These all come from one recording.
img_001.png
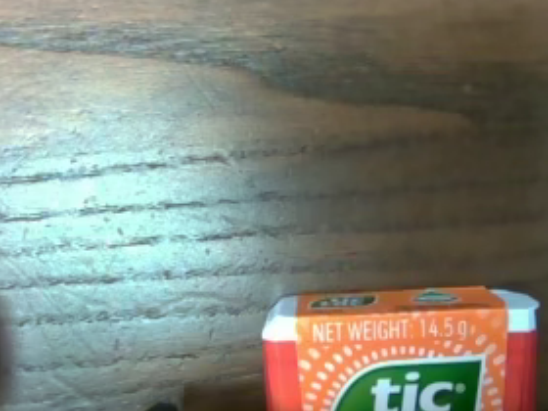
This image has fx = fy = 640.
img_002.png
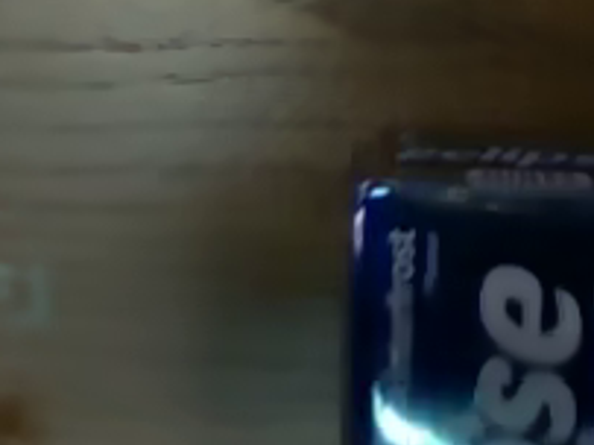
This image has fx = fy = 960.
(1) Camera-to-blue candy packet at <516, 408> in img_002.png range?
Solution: Roughly 10.0 cm
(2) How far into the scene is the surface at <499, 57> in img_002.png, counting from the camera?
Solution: Roughly 11.6 cm
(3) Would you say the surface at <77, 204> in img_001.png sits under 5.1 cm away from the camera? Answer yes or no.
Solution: No
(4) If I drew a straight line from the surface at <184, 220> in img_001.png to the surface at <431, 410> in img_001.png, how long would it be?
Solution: Roughly 4.7 cm
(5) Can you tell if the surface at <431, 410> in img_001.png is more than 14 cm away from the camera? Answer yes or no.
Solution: No
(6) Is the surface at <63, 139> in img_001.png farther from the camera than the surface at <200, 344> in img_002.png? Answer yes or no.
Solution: No
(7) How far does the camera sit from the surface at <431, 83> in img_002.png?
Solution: Roughly 11.9 cm
